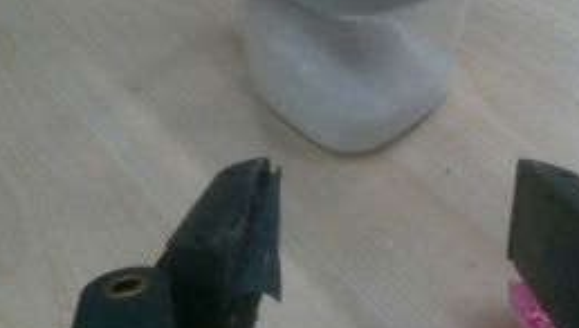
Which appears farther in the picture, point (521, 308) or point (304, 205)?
point (304, 205)

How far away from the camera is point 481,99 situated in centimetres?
20.5

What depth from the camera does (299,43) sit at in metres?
0.165

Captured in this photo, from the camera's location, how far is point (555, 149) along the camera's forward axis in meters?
0.186

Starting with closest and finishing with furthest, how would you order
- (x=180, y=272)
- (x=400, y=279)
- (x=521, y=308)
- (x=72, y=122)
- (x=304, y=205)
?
(x=180, y=272)
(x=521, y=308)
(x=400, y=279)
(x=304, y=205)
(x=72, y=122)

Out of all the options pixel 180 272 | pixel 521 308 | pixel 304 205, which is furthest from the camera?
pixel 304 205

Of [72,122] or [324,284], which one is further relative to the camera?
[72,122]

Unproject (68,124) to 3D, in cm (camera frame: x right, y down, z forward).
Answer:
(-9.1, -1.6, 21.3)

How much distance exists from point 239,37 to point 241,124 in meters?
0.057

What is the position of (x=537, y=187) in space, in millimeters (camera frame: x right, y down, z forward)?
(47, 4, 87)

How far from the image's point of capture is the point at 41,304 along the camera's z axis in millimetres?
167

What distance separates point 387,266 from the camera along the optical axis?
6.42 inches

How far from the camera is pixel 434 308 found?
0.501 ft

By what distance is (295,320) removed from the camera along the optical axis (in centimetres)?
15.5

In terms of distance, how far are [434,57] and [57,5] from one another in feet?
0.642

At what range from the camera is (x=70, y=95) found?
0.223 m

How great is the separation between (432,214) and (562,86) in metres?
0.095

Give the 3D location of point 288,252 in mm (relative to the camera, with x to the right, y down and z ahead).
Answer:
(0, 31, 169)

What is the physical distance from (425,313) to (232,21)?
0.553 feet

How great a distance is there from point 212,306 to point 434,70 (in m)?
0.145

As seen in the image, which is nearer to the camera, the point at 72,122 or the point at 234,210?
the point at 234,210

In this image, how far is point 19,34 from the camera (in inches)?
9.86
